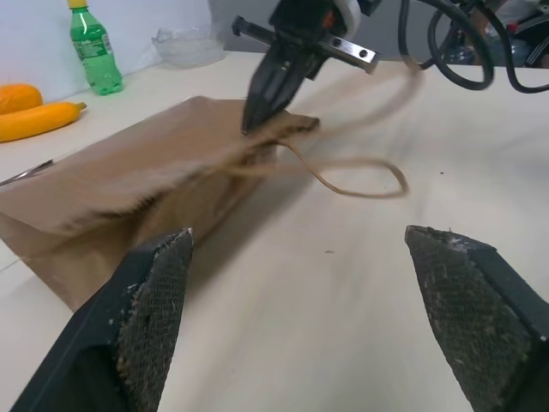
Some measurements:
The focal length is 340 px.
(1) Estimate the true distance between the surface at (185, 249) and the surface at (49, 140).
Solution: In the real scene, the surface at (185, 249) and the surface at (49, 140) are separated by 51.0 cm, point to point.
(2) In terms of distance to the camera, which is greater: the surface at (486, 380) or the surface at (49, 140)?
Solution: Given the surface at (486, 380) and the surface at (49, 140), the farther one from the lens is the surface at (49, 140).
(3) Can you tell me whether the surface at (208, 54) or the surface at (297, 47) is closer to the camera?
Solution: Between the surface at (297, 47) and the surface at (208, 54), the nearer to the camera turns out to be the surface at (297, 47).
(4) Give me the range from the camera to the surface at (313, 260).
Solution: The surface at (313, 260) sits 24.7 cm from the camera.
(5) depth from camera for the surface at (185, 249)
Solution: From where the picture was taken, the surface at (185, 249) is about 9.8 cm away.
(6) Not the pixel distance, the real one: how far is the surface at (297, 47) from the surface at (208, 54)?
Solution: Going straight from the surface at (297, 47) to the surface at (208, 54) covers 56.7 cm.
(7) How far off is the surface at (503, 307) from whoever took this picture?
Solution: The surface at (503, 307) appears at a camera distance of 6.2 cm.
